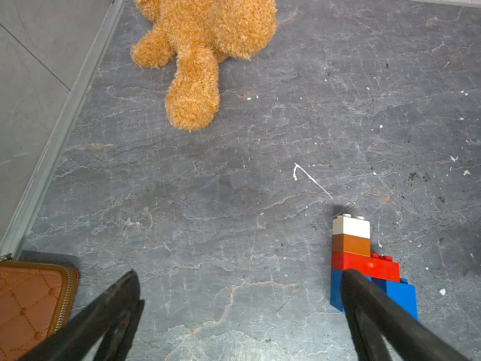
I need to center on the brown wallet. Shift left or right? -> left
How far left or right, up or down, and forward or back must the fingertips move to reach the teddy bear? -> left by 0.9 cm / up by 12.3 cm / forward by 19.1 cm
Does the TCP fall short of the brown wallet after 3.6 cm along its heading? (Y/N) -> Y
